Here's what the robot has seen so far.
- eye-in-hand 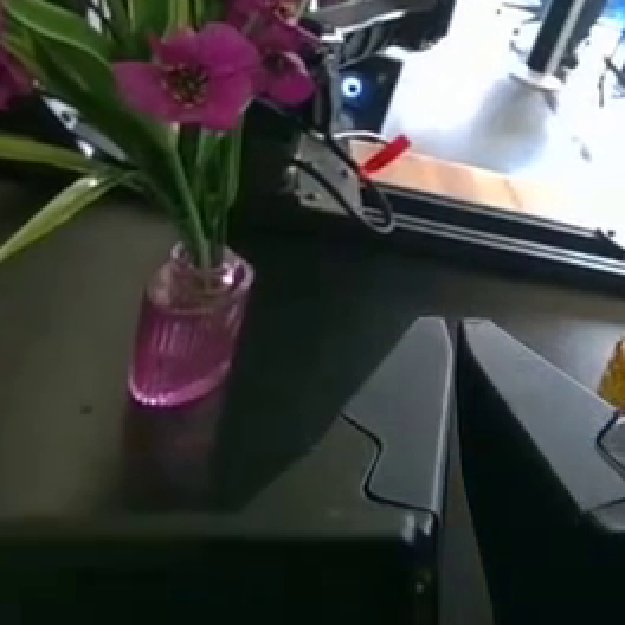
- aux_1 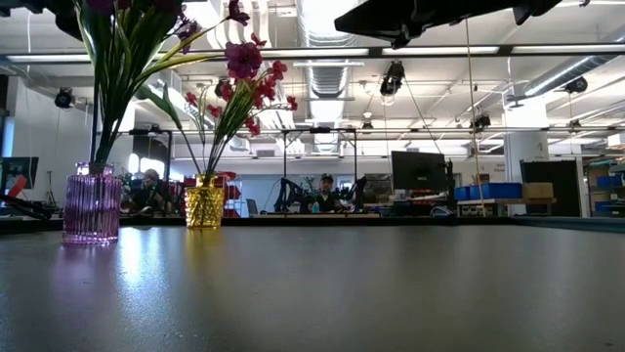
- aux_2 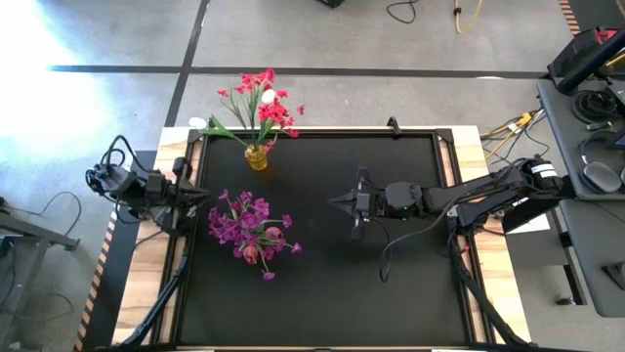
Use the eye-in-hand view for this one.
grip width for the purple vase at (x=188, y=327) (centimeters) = 5.5
